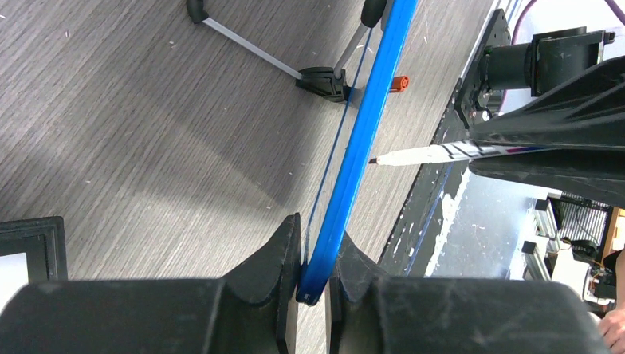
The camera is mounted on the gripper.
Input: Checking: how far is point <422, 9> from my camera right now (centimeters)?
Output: 39.8 cm
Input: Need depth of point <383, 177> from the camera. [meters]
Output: 0.386 m
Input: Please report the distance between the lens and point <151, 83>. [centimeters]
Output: 20.9 cm
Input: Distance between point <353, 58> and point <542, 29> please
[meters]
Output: 0.606 m
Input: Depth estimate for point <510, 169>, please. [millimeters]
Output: 166 mm
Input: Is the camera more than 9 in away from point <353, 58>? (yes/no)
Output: yes
